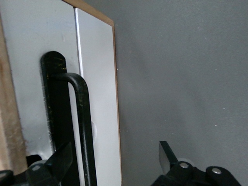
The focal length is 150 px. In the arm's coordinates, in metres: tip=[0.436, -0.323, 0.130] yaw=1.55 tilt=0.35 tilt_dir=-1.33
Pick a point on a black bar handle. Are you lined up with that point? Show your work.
Black bar handle: at (82, 124)
Going straight down, the gripper lands at: (143, 114)
Offset right in the image ≈ -0.021 m
Offset up in the image ≈ 0.040 m, ignoring height (the point only appears below the landing spot because of the viewpoint)
Image right, in the arm's axes = (cos(yaw), sin(yaw)) = (cos(1.55), sin(1.55)) = (0.021, 1.000)
Image up, in the arm's axes = (-sin(yaw), cos(yaw)) = (-1.000, 0.021)
Move = offset right * image right + offset up * image up = -0.021 * (0.021, 1.000) + 0.040 * (-1.000, 0.021) = (-0.040, -0.020) m
Goal = tip + move = (0.436, -0.323) + (-0.040, -0.020) = (0.396, -0.343) m
Distance to move = sqrt((-0.040)^2 + (-0.020)^2) = 0.045 m
Lined up (within 0.02 m)? 0.045 >= 0.02, so no
